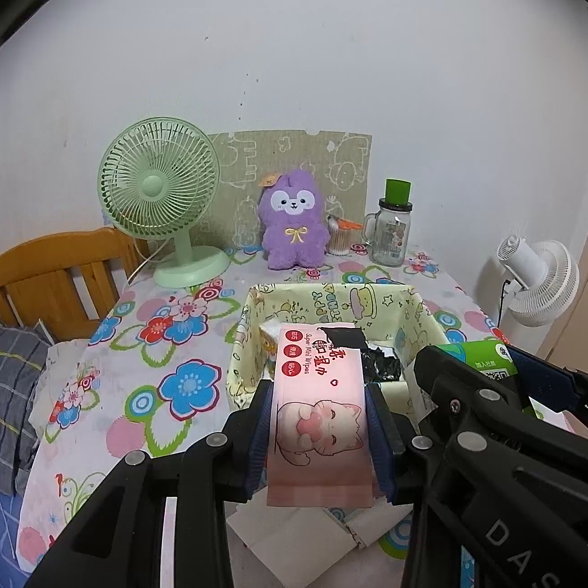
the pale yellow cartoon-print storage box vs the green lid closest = pale yellow cartoon-print storage box
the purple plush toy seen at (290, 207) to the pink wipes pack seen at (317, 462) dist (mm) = 519
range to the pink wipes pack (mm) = 95
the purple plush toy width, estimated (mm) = 122
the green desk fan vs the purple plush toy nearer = green desk fan
